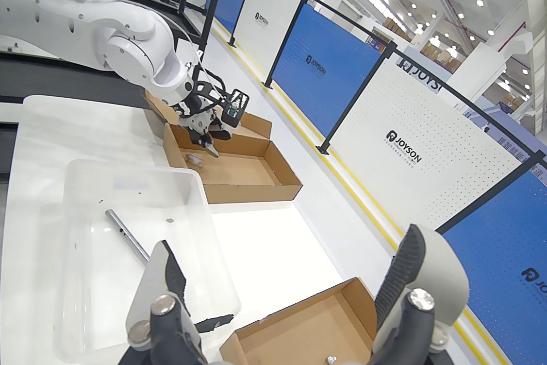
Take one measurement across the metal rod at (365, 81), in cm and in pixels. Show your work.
True size ≈ 113.9 cm
Edges: (320, 152), (391, 42)
Size in the image = √((391 - 320)² + (152 - 42)²) = 131 px
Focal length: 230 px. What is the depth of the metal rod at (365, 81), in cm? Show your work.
Depth = focal length × true size / size in the image = 230 × 113.9 / 131 = 200.0 cm
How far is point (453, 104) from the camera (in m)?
1.778
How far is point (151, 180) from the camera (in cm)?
42.9
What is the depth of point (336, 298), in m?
0.528
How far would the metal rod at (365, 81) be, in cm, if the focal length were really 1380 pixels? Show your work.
Depth = focal length × true size / size in the image = 1380 × 113.9 / 131 = 1199.9 cm
